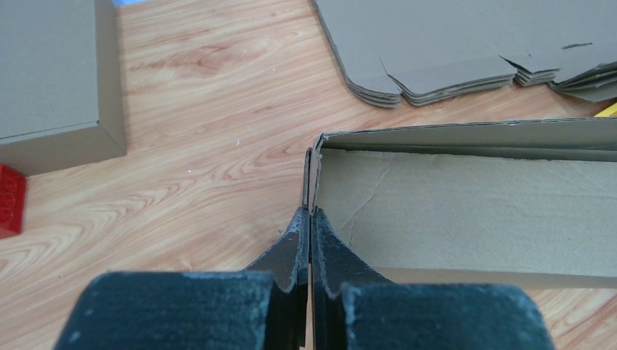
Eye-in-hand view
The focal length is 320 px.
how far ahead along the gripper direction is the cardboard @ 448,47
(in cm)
36.4 cm
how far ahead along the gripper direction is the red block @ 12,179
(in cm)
11.4 cm
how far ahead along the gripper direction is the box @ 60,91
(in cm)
18.3 cm
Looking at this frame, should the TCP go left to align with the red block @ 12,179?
yep
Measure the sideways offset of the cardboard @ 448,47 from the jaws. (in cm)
right 20.0 cm
